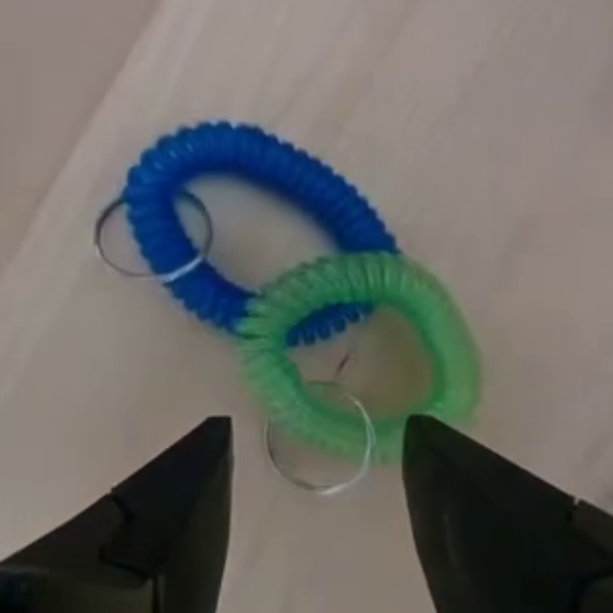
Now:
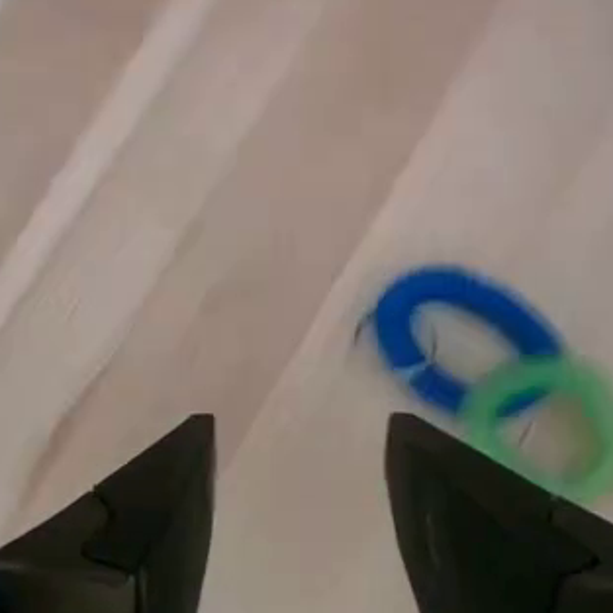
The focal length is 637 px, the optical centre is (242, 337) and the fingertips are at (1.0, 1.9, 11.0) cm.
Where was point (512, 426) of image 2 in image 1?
[324, 352]
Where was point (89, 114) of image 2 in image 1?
out of view
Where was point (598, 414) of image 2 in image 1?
[438, 340]
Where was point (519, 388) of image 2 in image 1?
[333, 303]
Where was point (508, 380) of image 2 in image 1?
[316, 292]
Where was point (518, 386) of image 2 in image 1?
[331, 300]
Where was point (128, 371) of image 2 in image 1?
out of view
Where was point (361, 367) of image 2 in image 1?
[108, 270]
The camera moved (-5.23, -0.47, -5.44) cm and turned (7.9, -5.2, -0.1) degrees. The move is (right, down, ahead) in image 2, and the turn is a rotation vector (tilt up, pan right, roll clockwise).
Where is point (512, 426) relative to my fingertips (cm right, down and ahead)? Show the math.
Match in image 1: (324, 352)
Lens distortion: small
With the camera's turn undone = (324, 352) rotated by (-7.9, 5.2, 0.1) degrees = (385, 442)
Disparity in x = 385 - 512 = -127 px
Pixels from centre = 385 - 242 = 143 px
Depth = (focal length * move right - pixels from centre * move ahead) / disparity = (637 * (-5.23) - 143 * (-5.44)) / (-127) = (-3331.51 - (-777.92)) / (-127) = -2553.59 / (-127) = 20.1 cm
Right of the camera = (x - centre x) * depth / focal length = (512 - 242) * 20.1 / 637 = 8.5 cm
Down from the camera = (y - centre y) * depth / focal length = (426 - 337) * 20.1 / 637 = 2.8 cm
Offset = (right, down, depth) - fingertips = (8.5, 2.8, 20.1) - (1.0, 1.9, 11.0) = (7.5, 0.9, 9.1) cm
Between the fingers? no
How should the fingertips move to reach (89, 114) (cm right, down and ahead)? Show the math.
Match in image 1: out of view, so can't triangulate
Depth ~ 20.5 cm
Right of the camera = (x - centre x) * depth / focal length = (89 - 242) * 20.5 / 637 = -4.9 cm
Down from the camera = (y - centre y) * depth / focal length = (114 - 337) * 20.5 / 637 = -7.2 cm
Offset = (right, down, depth) - fingertips = (-4.9, -7.2, 20.5) - (1.0, 1.9, 11.0) = (-5.9, -9.1, 9.5) cm
Between the fingers? no
